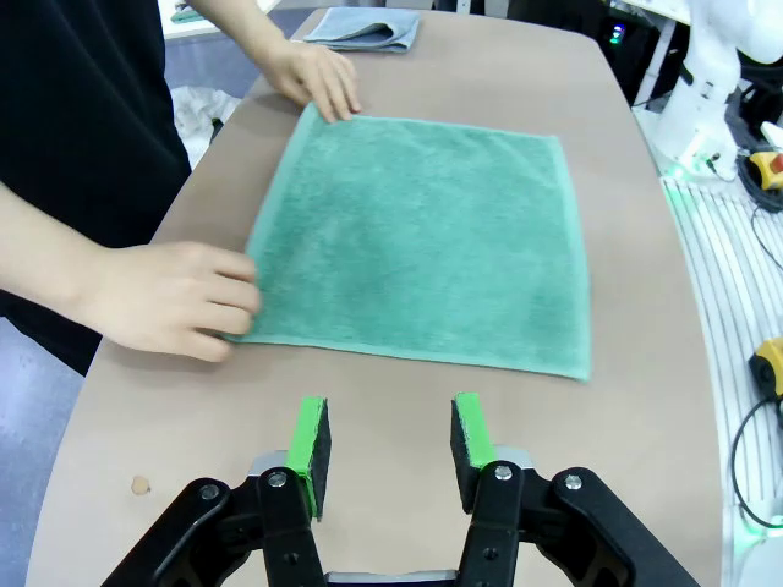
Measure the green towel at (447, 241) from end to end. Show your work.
Real size ≈ 34.4 cm
Edge pixels: (257, 220), (584, 257)
Size in the image = √((584 − 257)² + (257 − 220)²) = 329 px
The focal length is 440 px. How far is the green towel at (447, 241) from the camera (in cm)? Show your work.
Depth = focal length × real size ÷ size in the image = 440 × 34.4 ÷ 329 = 46.0 cm
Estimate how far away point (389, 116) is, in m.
0.555
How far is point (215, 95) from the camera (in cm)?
130.8
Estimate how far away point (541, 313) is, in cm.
39.2
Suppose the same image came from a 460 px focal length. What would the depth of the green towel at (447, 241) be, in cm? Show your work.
Depth = focal length × real size ÷ size in the image = 460 × 34.4 ÷ 329 = 48.1 cm
